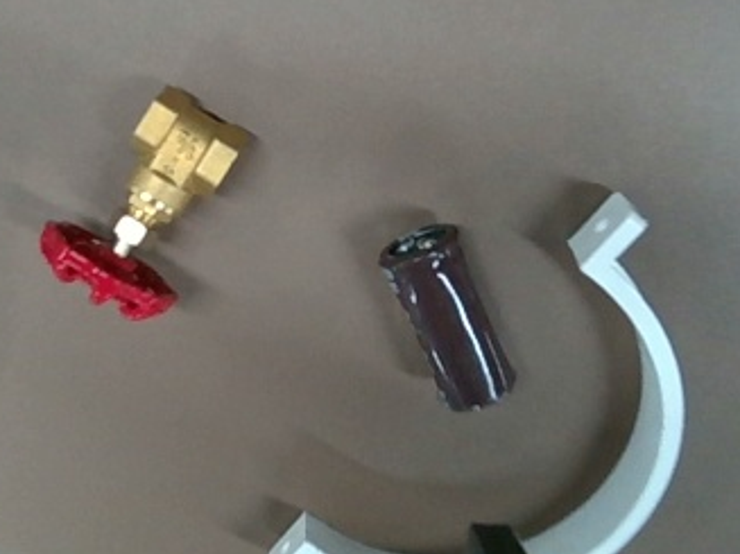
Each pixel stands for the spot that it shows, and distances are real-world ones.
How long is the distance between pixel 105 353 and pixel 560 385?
177 mm

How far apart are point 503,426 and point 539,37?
0.149 meters

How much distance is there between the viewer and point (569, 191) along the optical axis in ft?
1.049

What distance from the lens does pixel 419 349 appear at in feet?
1.120

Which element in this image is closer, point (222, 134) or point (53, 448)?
point (222, 134)

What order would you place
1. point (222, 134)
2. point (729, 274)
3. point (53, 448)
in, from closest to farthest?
point (222, 134), point (729, 274), point (53, 448)

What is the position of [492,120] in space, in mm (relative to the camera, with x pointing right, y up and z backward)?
(42, 55, -310)

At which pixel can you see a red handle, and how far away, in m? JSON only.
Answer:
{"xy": [100, 263], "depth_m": 0.285}

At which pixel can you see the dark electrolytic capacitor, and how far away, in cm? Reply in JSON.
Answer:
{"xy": [446, 317], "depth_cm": 30.7}

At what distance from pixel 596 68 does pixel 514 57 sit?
0.090ft

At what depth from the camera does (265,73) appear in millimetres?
302

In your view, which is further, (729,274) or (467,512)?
(467,512)

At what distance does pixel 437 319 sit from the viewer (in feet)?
1.008

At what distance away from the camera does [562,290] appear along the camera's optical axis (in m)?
0.334

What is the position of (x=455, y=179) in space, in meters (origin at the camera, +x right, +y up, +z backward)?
(0.030, 0.035, -0.317)

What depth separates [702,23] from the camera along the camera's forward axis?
0.300 meters

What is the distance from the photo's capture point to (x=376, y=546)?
37.3cm

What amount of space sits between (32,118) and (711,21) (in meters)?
0.236

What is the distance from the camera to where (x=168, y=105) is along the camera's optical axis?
0.940 feet
